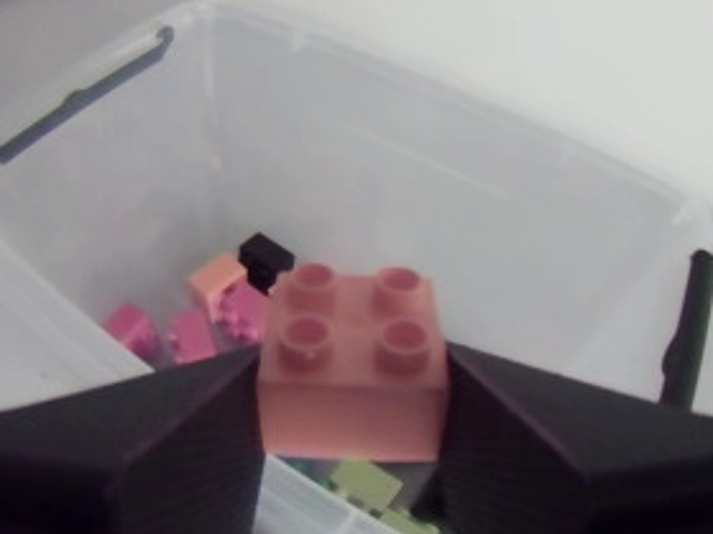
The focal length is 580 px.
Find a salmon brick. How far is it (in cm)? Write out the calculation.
Location: (353, 348)
Edge pixels: (349, 458), (359, 274)
Size in the image = sqrt((359 - 349)^2 + (458 - 274)^2) = 184 px
Physical size: about 3.3 cm
Distance = focal length * physical size / size in the image = 580 * 3.3 / 184 = 10.4 cm
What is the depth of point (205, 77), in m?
0.318
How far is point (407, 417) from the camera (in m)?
0.091
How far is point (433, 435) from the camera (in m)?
0.092
